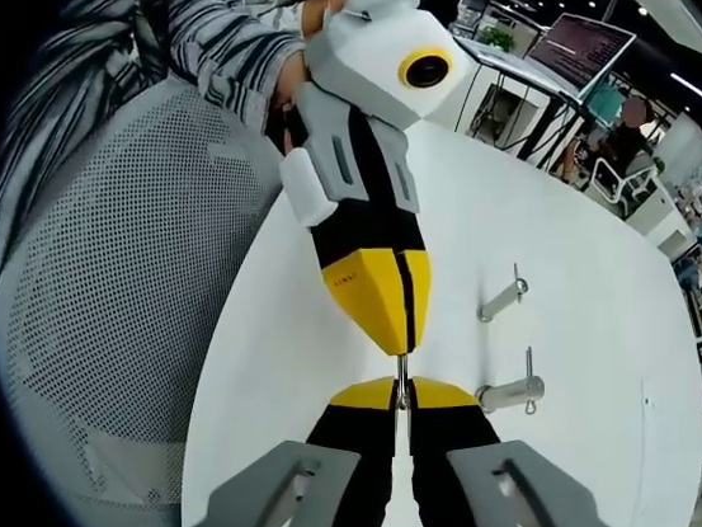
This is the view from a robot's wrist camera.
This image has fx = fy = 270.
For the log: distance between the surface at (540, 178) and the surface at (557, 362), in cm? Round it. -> 37 cm
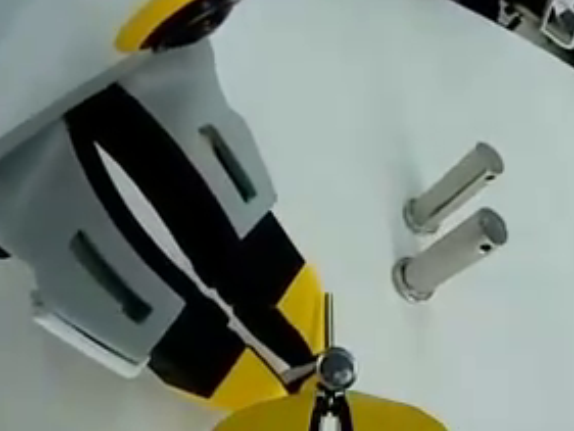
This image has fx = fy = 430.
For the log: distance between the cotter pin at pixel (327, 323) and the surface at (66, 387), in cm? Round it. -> 10 cm
